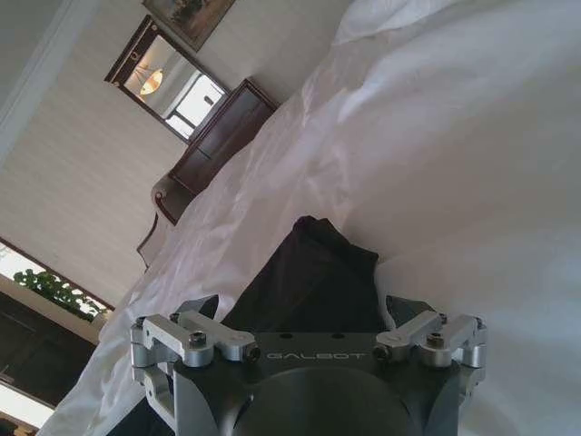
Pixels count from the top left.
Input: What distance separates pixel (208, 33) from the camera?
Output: About 323.2 cm.
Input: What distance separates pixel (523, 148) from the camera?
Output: About 24.5 cm.
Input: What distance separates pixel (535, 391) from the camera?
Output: About 16.8 cm.
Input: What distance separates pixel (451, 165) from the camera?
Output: About 29.3 cm.
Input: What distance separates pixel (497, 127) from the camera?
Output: About 27.5 cm.
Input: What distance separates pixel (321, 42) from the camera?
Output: About 328.6 cm.
